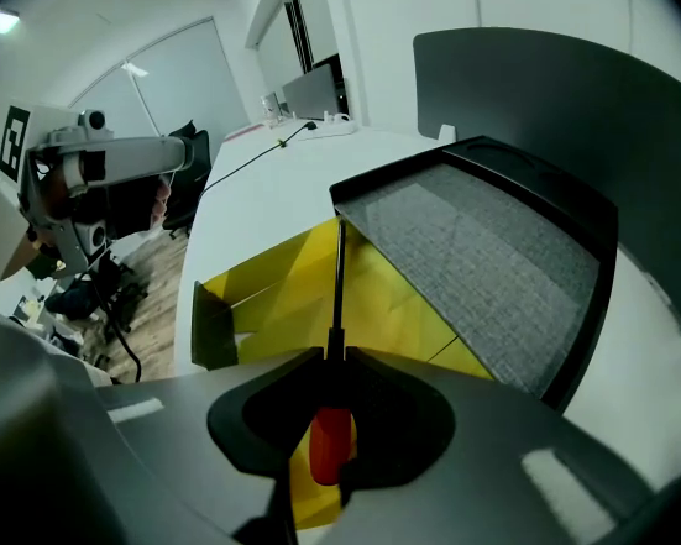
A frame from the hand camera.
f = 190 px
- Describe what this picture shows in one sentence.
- A gripper holds a thin tool with a dark shaft over an open yellow container on a white table, next to a black-rimmed tray with a grey textured surface.
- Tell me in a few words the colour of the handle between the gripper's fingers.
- Red or reddish orange
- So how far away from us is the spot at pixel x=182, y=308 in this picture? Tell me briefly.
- The camera is 0.21 meters from the spot at pixel x=182, y=308.
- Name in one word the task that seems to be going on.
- Tidying
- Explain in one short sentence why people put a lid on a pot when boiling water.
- A lid traps heat so the water boils faster.
